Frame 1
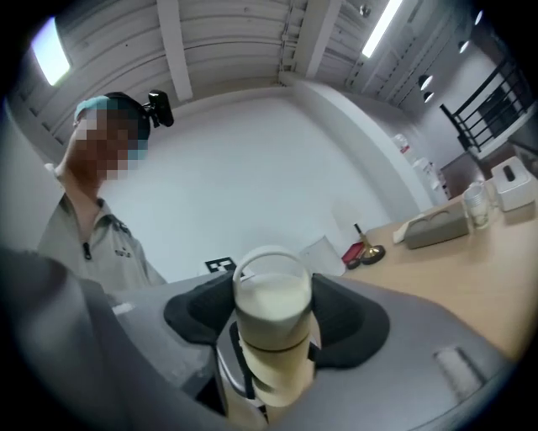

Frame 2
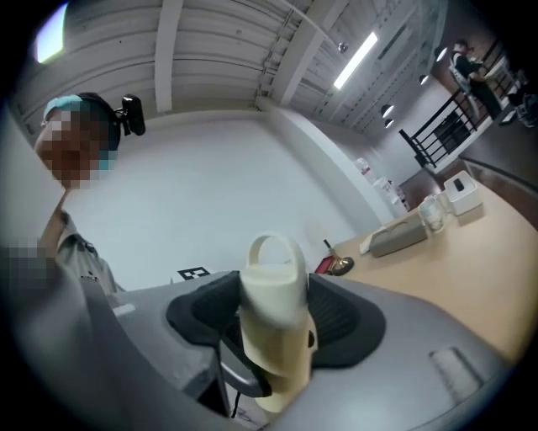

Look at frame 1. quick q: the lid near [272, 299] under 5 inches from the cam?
yes
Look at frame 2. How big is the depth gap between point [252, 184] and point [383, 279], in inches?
25.3 inches
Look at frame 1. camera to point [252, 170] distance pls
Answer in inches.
33.8 inches
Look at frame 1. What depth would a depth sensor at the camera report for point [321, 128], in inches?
46.5 inches
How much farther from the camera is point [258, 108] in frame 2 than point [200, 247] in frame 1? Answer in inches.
37.2 inches
